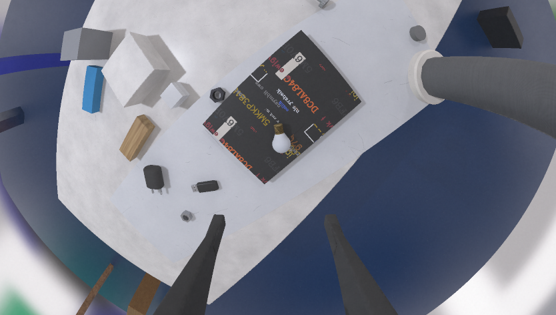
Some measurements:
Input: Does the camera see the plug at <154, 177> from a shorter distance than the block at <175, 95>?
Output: No.
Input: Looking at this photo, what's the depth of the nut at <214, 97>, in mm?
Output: Approximately 270mm.
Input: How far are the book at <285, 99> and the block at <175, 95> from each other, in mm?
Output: Approximately 153mm.
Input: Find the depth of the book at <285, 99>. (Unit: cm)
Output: Approximately 26.2cm.
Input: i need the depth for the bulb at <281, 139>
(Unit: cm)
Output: Approximately 25.9cm.
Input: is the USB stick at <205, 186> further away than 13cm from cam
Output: Yes.
